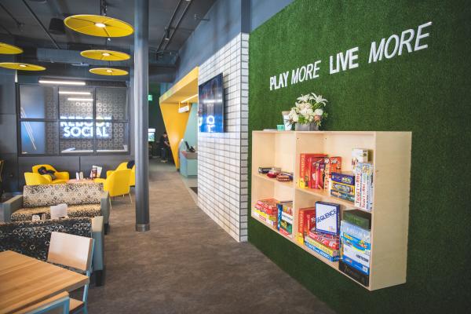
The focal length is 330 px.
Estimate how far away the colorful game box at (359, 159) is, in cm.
246.5
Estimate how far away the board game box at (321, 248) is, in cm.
280.1
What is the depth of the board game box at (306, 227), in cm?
310.4
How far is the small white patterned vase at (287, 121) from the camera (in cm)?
348.0
